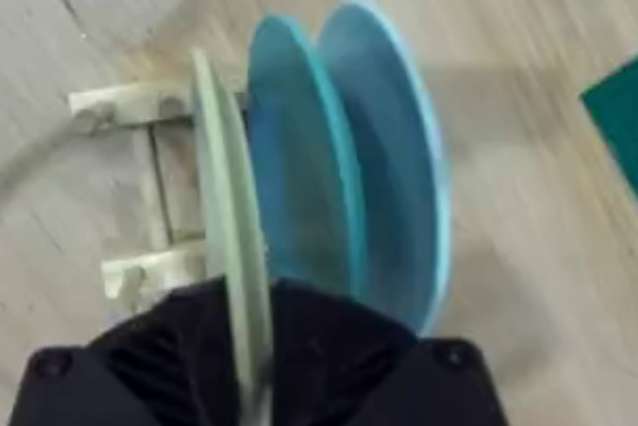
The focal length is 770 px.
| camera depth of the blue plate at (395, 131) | 8.7 in |
